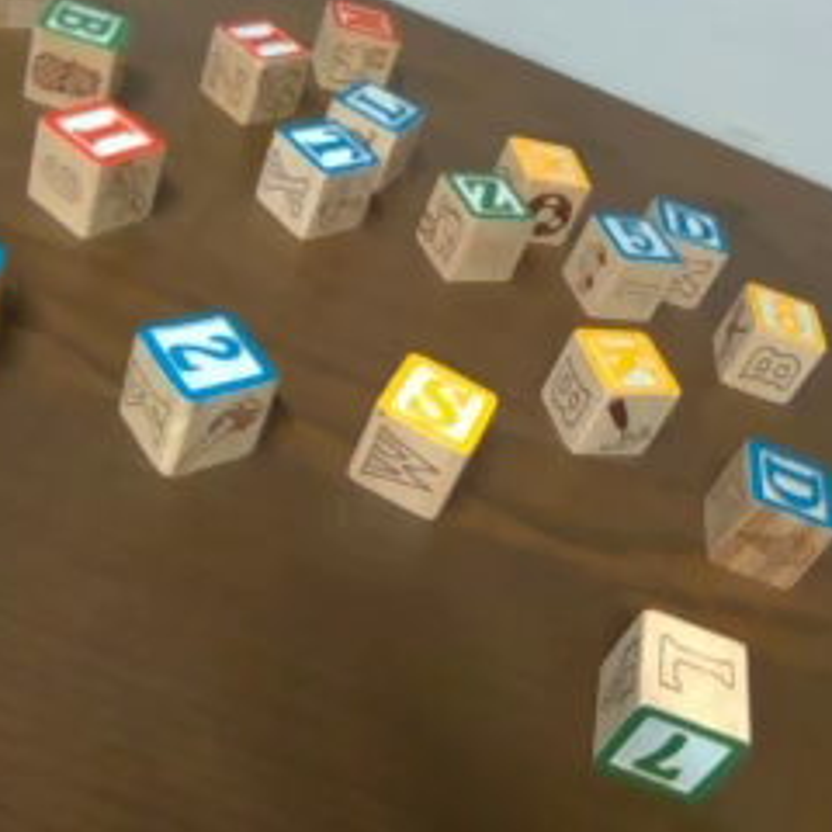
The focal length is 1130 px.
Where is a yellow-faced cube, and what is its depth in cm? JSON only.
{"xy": [435, 410], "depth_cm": 31.9}
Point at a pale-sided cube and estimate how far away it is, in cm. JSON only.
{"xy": [674, 715], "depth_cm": 26.9}
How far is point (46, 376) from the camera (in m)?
0.320
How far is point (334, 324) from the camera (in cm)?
38.2
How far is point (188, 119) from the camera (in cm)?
44.7
